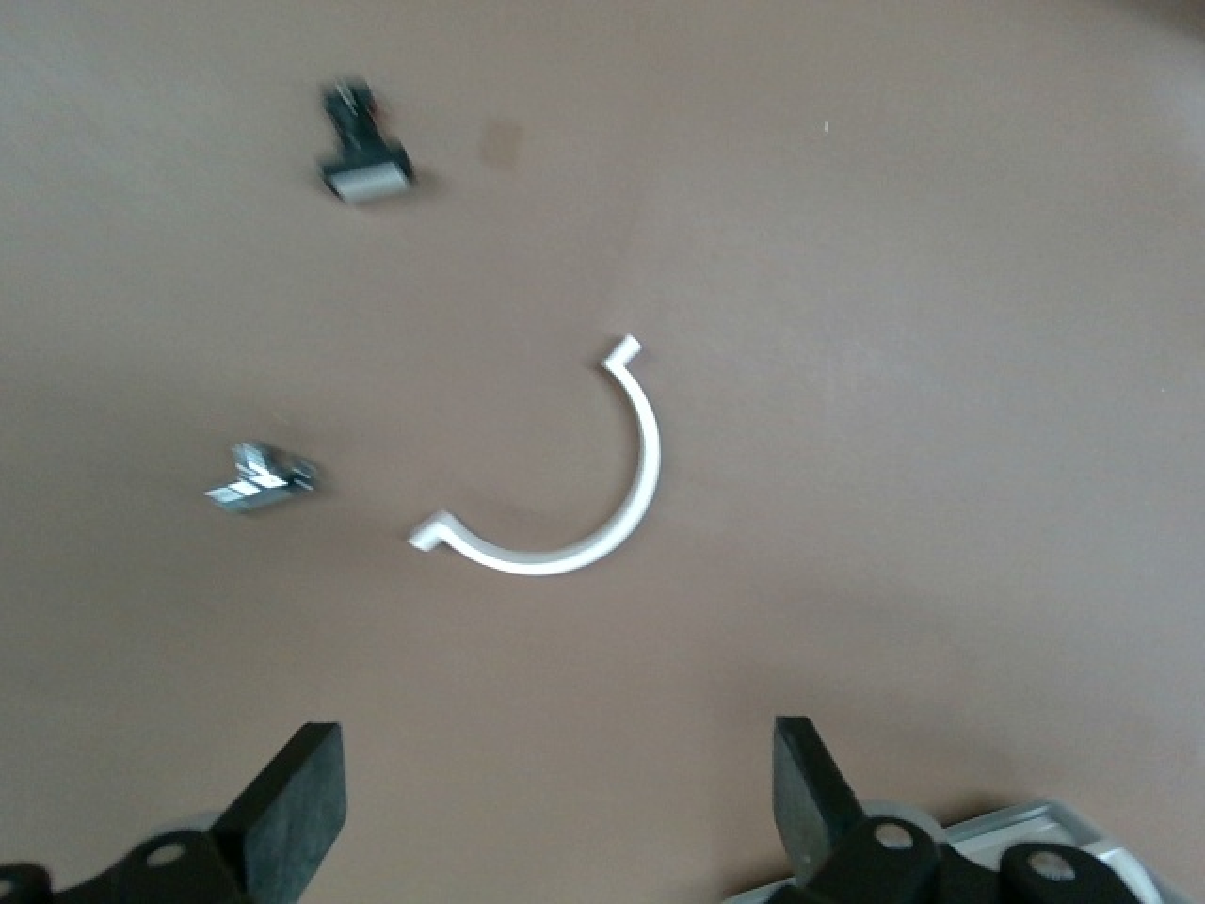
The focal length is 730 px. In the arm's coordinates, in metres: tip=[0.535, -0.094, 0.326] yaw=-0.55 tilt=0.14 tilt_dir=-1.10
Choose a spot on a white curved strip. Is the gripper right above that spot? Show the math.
White curved strip: pixel (441, 528)
Going straight down, the gripper lands at: (534, 475)
Gap right in the picture ≈ -0.062 m
Gap up in the picture ≈ -0.030 m
Picture right, in the arm's axes = (cos(yaw), sin(yaw)) = (cos(-0.55), sin(-0.55)) = (0.853, -0.523)
Picture up, in the arm's axes = (-sin(yaw), cos(yaw)) = (0.523, 0.853)
Move = gap right · picture right + gap up · picture up = -0.062 · (0.853, -0.523) + (-0.030) · (0.523, 0.853) = (-0.069, 0.007) m
Goal = tip + move = (0.535, -0.094) + (-0.069, 0.007) = (0.466, -0.087) m
Length of the move = √((-0.069)² + 0.007²) = 0.069 m
Lined up (within 0.02 m)? 0.069 ≥ 0.02, so no
